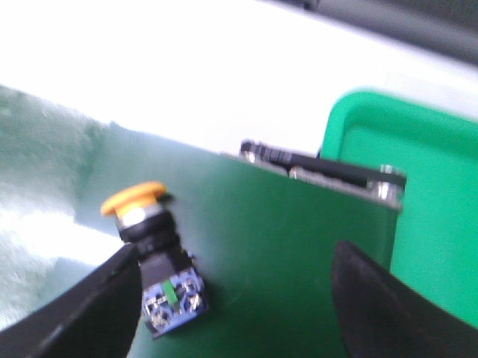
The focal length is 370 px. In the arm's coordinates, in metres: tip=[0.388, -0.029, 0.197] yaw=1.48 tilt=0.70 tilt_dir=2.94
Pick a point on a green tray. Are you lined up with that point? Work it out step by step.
Green tray: pixel (376, 130)
Spot straight below the gripper: (228, 285)
Error right in the image ≈ 0.138 m
Error up in the image ≈ 0.133 m
Image right, in the arm's axes = (cos(yaw), sin(yaw)) = (cos(1.48), sin(1.48)) = (0.091, 0.996)
Image up, in the arm's axes = (-sin(yaw), cos(yaw)) = (-0.996, 0.091)
Move = error right × image right + error up × image up = 0.138 × (0.091, 0.996) + 0.133 × (-0.996, 0.091) = (-0.120, 0.150) m
Goal = tip + move = (0.388, -0.029) + (-0.120, 0.150) = (0.268, 0.121) m
Length of the move = √((-0.120)² + 0.150²) = 0.192 m
Lined up (within 0.02 m)? 0.192 ≥ 0.02, so no
